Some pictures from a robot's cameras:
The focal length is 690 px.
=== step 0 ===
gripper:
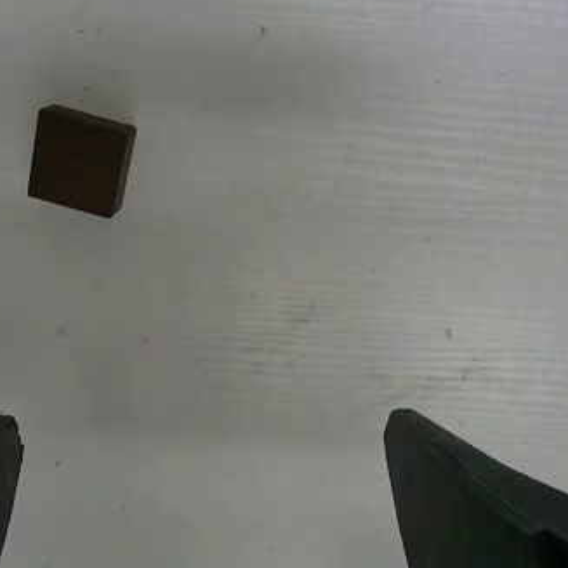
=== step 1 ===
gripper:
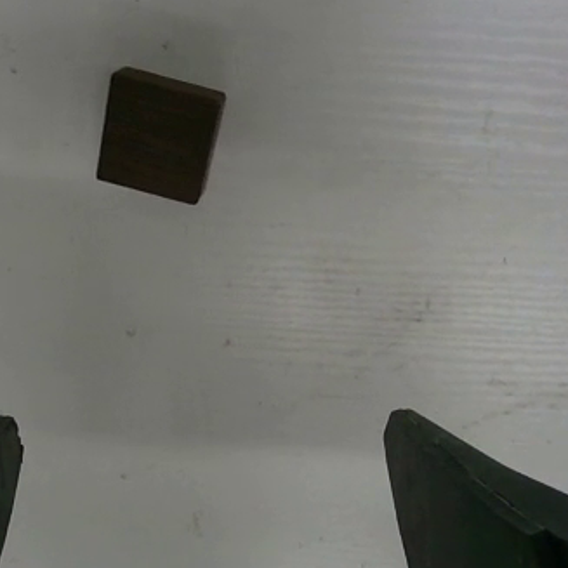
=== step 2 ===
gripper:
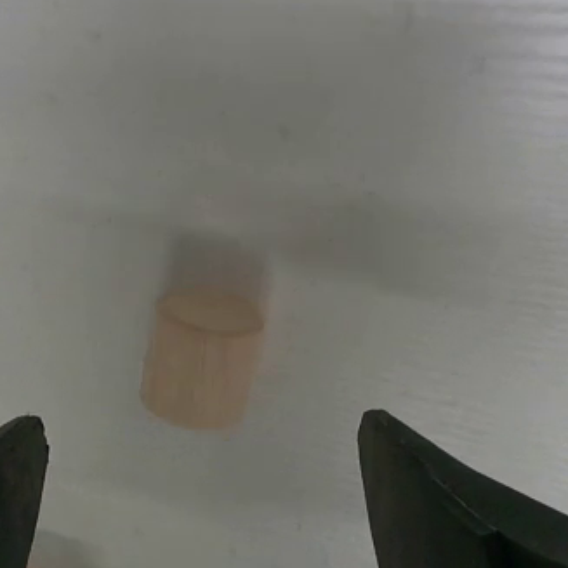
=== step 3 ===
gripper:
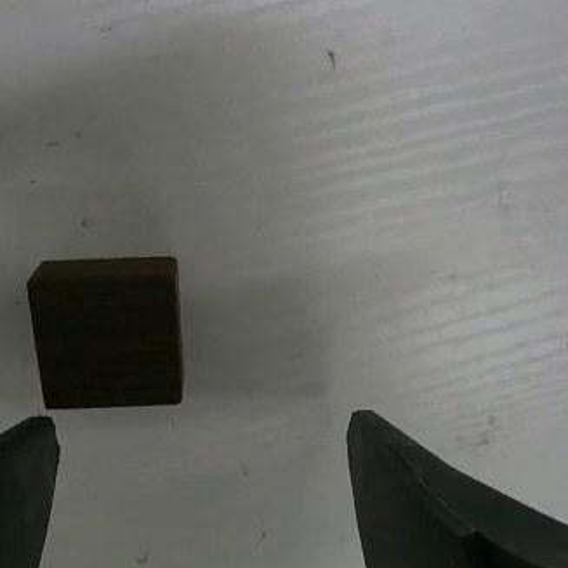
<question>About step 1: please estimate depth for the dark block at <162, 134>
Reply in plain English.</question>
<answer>About 184 millimeters from the camera.</answer>
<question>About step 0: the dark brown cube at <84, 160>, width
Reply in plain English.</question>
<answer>Best guess: 31 millimeters.</answer>
